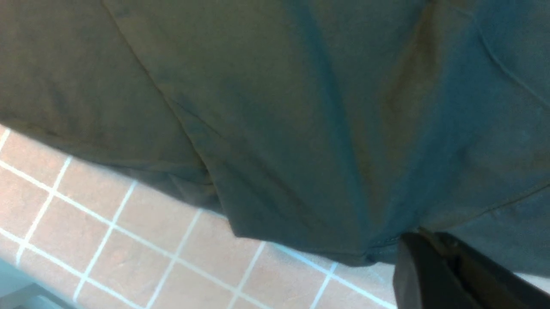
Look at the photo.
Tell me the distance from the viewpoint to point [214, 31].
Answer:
About 10.3 inches.
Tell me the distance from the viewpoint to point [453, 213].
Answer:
About 9.9 inches.
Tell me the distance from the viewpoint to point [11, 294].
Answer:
About 10.5 inches.
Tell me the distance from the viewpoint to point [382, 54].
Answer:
About 10.1 inches.
